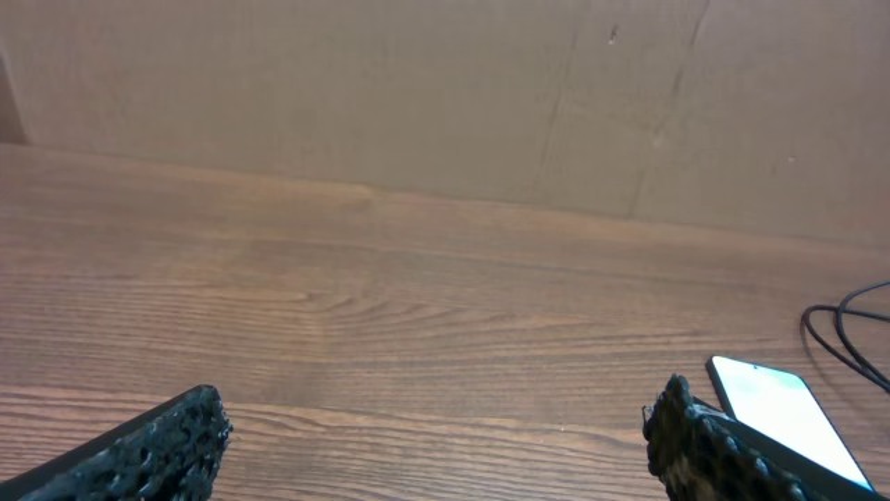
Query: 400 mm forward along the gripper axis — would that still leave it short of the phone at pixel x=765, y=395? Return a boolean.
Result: False
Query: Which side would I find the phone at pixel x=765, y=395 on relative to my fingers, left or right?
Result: Right.
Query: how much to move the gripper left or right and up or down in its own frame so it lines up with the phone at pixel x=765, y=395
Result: 250 mm right and 184 mm down.
